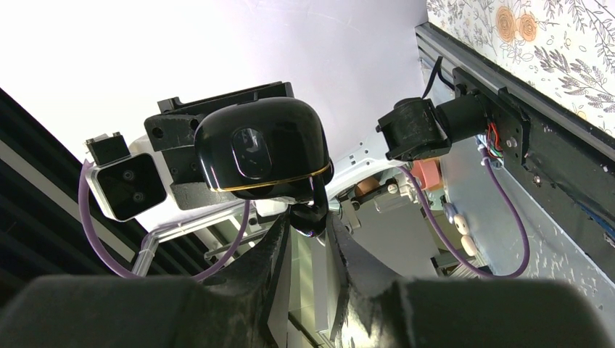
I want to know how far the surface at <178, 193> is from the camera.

222 mm.

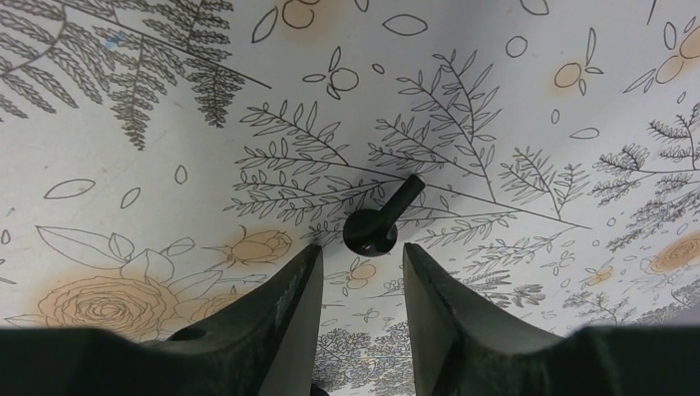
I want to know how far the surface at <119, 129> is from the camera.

99 mm.

